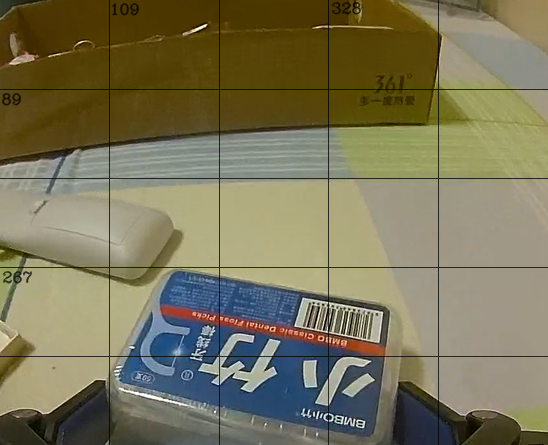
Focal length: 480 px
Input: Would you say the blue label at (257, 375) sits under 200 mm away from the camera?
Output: yes
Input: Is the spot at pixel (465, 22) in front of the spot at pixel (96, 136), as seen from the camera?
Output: no
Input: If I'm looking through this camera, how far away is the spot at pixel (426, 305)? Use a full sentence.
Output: The z-distance from the camera to the spot at pixel (426, 305) is 193 mm.
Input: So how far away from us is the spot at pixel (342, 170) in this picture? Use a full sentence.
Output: The spot at pixel (342, 170) has a depth from the camera of 269 mm.
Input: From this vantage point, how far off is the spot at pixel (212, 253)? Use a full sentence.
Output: The distance between the camera and the spot at pixel (212, 253) comes out to 218 mm.
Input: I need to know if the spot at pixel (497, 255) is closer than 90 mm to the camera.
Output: no
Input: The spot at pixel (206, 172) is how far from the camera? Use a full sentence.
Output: The photo places the spot at pixel (206, 172) at a depth of 269 mm.
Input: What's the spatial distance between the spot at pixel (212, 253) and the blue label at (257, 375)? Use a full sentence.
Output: Between the spot at pixel (212, 253) and the blue label at (257, 375), the distance is 105 mm.
